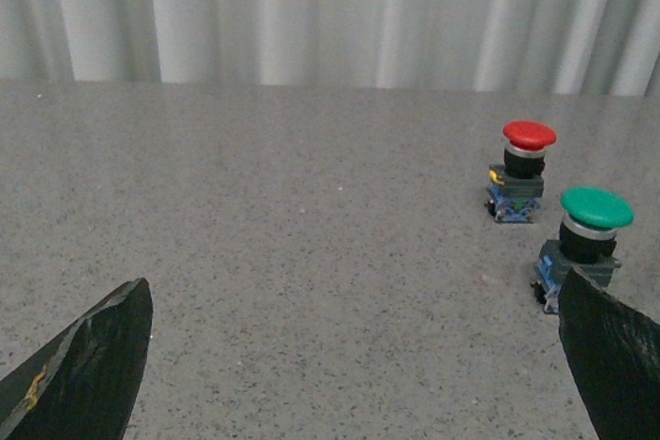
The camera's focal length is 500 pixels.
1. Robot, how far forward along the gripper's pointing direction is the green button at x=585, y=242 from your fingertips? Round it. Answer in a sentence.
It's 0.15 m.
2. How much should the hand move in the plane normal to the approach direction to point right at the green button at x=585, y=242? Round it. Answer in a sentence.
The sideways and vertical offset from the gripper's axis to the green button at x=585, y=242 is 0.16 m to the right and 0.10 m down.
